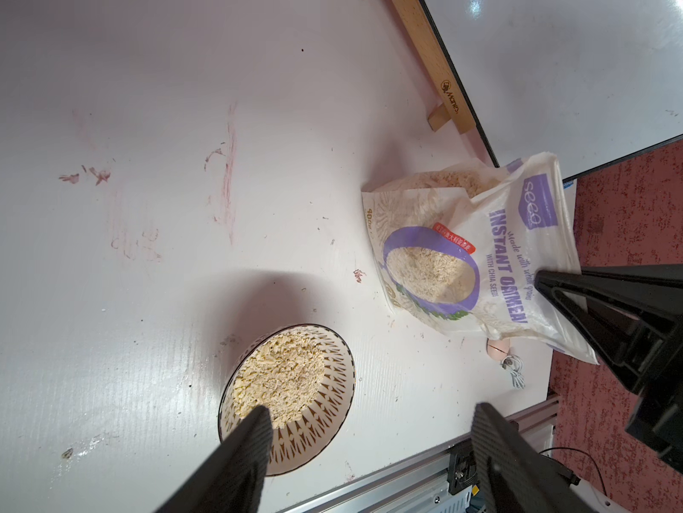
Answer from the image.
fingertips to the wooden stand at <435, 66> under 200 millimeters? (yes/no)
No.
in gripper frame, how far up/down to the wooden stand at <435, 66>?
117 millimeters up.
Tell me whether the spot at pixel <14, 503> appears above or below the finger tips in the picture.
Below.
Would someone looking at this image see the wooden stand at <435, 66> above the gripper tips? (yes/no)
Yes.
